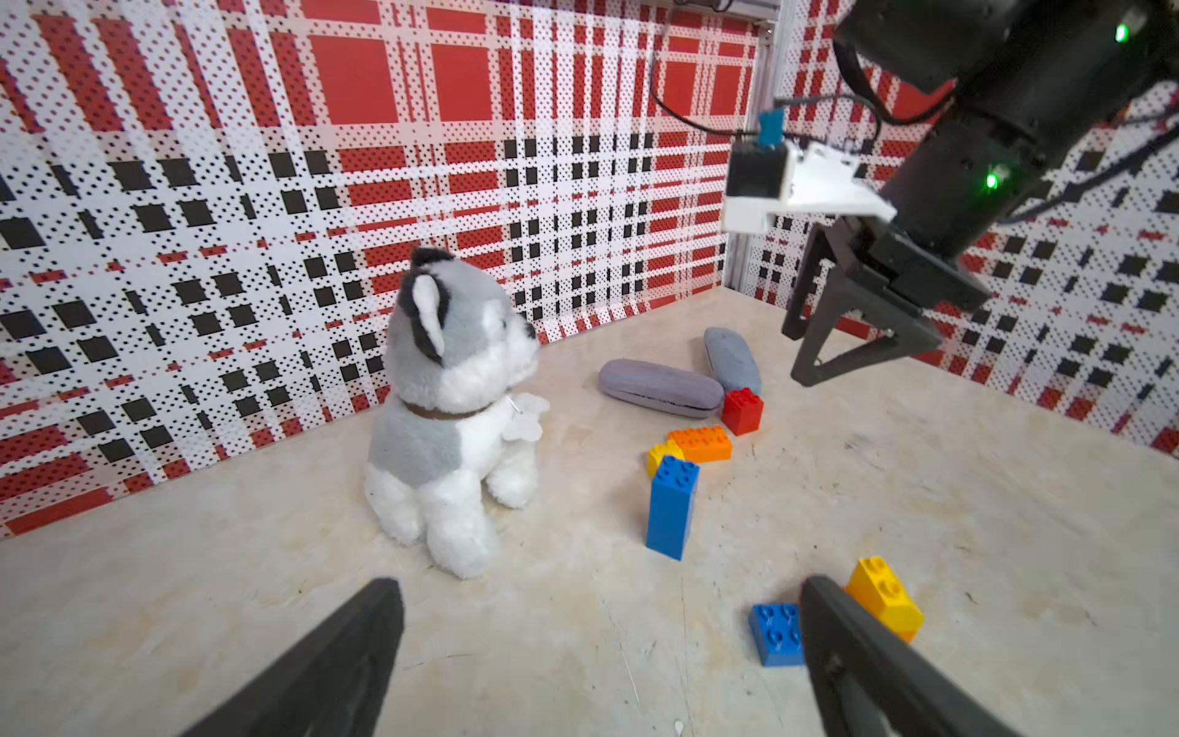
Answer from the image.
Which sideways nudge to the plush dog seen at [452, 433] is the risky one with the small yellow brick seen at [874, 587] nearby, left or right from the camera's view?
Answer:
right
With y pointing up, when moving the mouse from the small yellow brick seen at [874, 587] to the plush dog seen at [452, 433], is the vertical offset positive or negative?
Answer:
positive
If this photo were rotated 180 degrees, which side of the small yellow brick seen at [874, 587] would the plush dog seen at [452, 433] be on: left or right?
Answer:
right
